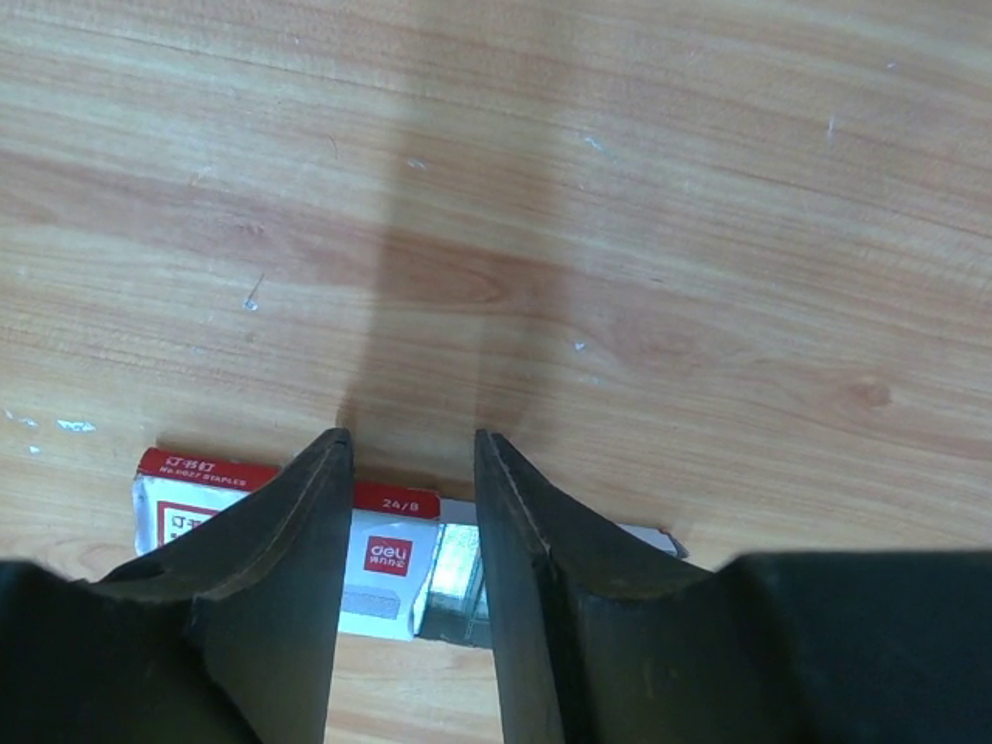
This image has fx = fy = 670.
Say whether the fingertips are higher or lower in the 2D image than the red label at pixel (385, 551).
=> Higher.
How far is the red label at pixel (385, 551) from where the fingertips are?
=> 0.9 inches.
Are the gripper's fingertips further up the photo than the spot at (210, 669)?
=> Yes.
